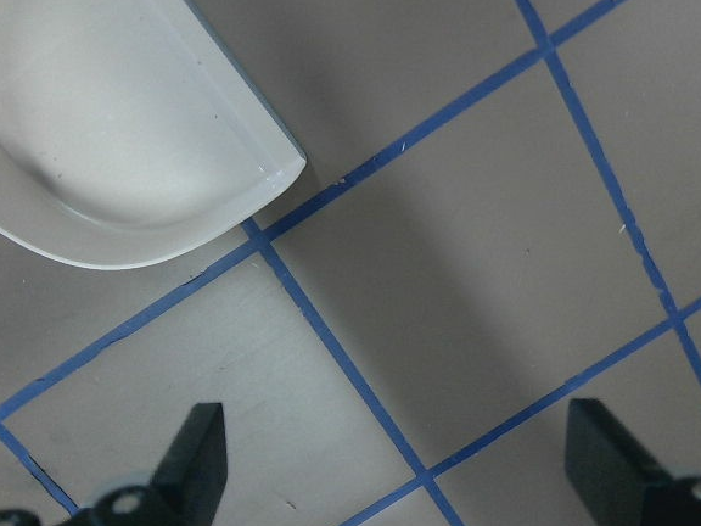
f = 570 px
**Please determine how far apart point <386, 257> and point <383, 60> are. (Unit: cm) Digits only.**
13.6

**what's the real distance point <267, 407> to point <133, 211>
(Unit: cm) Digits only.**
17.5

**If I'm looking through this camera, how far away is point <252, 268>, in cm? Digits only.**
40.7

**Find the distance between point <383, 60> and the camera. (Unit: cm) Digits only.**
38.1

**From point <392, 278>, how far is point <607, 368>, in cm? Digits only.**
19.7

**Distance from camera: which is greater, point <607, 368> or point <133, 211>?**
point <607, 368>

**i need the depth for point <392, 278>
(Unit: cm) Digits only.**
42.0

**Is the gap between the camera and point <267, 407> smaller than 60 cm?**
Yes.

